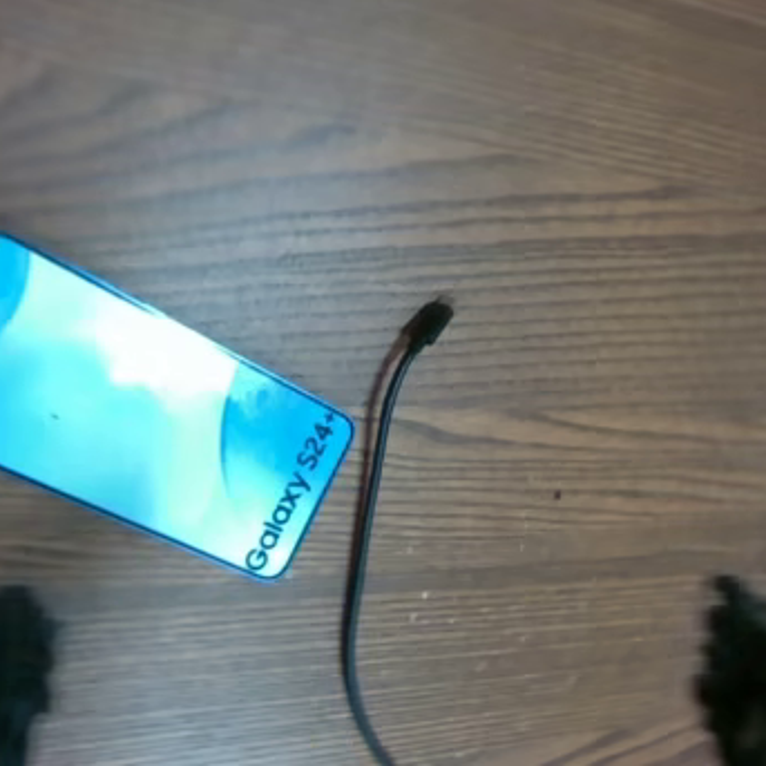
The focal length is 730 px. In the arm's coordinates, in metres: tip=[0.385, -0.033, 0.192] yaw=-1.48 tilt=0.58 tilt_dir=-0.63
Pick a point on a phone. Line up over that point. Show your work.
Phone: at (56, 383)
Where the gripper would land: (175, 435)
Gap right in the picture ~ -0.040 m
Gap up in the picture ~ 0.021 m
Picture right, in the arm's axes = (cos(yaw), sin(yaw)) = (cos(-1.48), sin(-1.48)) = (0.091, -0.996)
Picture up, in the arm's axes = (-sin(yaw), cos(yaw)) = (0.996, 0.091)
Move = gap right * picture right + gap up * picture up = -0.040 * (0.091, -0.996) + 0.021 * (0.996, 0.091) = (0.017, 0.042) m
Goal = tip + move = (0.385, -0.033) + (0.017, 0.042) = (0.402, 0.009) m
Distance to move = sqrt(0.017**2 + 0.042**2) = 0.045 m
Lined up to begin with (within 0.02 m)? 0.045 >= 0.02, so no
